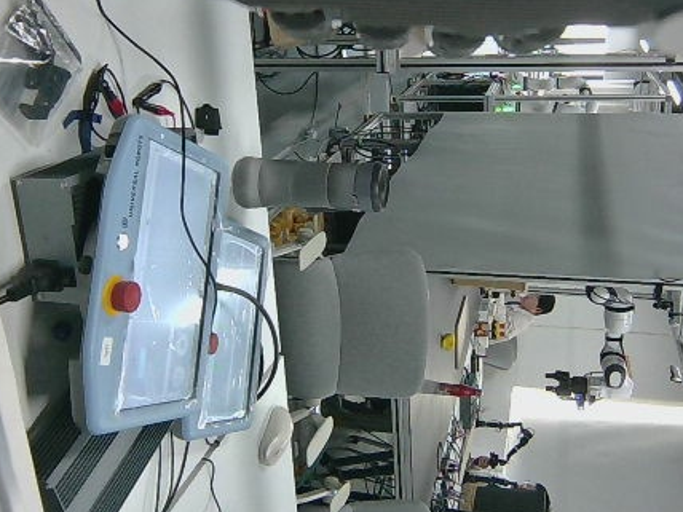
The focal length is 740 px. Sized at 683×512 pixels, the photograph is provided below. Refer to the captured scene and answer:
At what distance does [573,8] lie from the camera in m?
0.088

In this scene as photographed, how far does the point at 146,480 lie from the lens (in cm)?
91.4

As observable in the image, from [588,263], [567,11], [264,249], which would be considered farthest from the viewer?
[588,263]

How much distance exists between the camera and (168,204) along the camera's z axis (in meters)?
0.753

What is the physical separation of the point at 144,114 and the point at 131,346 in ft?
0.822

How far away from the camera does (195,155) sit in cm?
81.3

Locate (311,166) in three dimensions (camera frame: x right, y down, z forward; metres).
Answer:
(-0.043, -0.132, 1.088)

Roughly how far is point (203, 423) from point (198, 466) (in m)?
0.177

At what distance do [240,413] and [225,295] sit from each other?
160 mm

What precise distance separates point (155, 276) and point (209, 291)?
12.3 cm

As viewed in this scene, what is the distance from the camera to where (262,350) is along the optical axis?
3.520 ft

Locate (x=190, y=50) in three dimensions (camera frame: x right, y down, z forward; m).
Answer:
(-0.198, -0.271, 0.967)

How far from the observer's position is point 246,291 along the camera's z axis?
997mm

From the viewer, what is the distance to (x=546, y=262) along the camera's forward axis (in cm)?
197.8

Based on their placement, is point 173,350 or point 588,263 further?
point 588,263

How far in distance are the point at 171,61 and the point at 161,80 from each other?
41 millimetres

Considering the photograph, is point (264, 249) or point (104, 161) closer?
point (104, 161)

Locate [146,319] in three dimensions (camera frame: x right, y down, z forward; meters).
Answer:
(-0.189, 0.061, 0.733)

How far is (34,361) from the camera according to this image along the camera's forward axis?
0.707 m

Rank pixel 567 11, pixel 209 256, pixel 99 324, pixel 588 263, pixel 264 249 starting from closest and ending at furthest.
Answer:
pixel 567 11 < pixel 99 324 < pixel 209 256 < pixel 264 249 < pixel 588 263

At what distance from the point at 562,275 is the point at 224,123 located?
3.724 ft

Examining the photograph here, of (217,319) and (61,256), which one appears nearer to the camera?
(61,256)

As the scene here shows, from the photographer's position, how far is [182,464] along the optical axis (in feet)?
3.285
